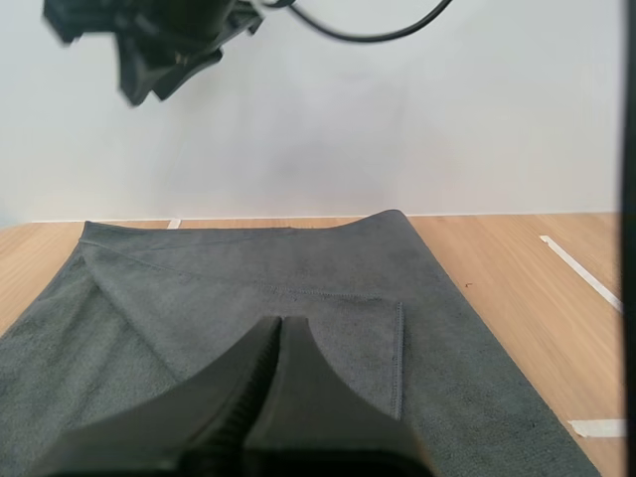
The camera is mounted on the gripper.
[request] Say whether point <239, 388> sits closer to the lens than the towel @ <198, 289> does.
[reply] yes
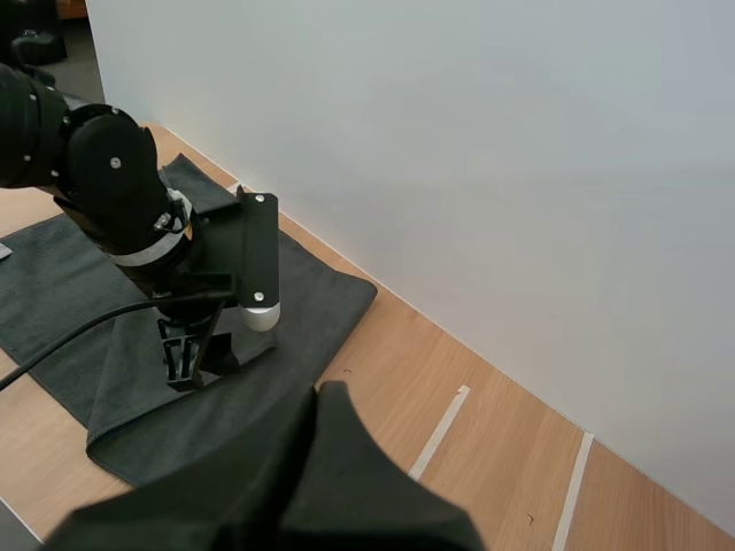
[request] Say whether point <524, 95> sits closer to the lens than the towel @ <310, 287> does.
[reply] yes
